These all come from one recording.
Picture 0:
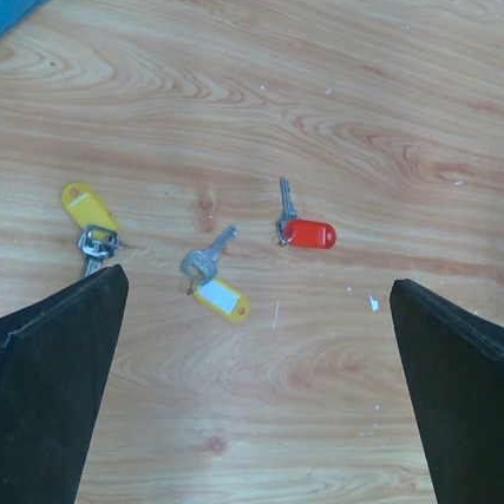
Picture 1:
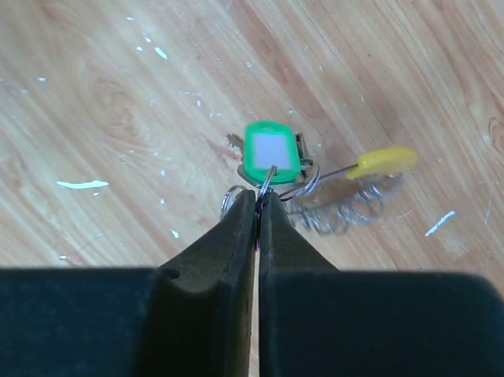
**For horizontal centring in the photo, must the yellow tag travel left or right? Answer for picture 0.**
Right.

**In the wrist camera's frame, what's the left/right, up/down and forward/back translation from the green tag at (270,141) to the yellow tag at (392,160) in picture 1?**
Right: 7.9 cm / down: 1.0 cm / forward: 9.5 cm.

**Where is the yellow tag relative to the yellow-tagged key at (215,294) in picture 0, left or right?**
Left.

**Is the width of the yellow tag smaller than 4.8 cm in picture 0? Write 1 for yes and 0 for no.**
1

